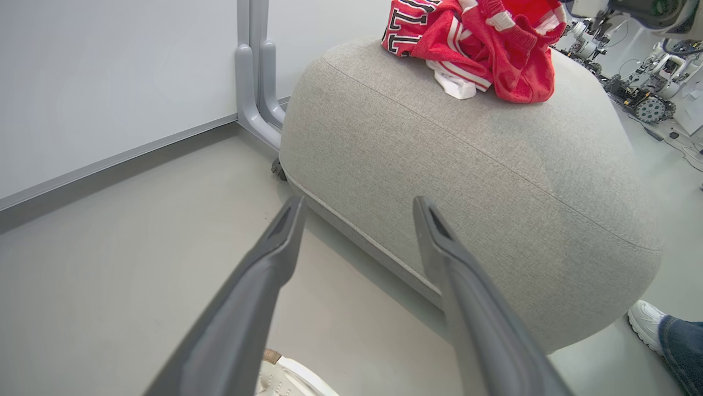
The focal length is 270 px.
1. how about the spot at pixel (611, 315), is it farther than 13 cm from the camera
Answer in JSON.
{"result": true}
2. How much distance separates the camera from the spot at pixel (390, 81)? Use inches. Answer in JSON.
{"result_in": 14.1}
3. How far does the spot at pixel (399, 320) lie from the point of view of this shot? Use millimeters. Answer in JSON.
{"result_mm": 477}
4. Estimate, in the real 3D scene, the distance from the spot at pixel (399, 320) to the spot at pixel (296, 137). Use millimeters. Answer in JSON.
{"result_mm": 367}
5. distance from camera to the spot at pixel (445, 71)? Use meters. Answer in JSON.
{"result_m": 0.355}
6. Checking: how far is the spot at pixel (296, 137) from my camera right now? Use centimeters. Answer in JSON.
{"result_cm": 43.3}
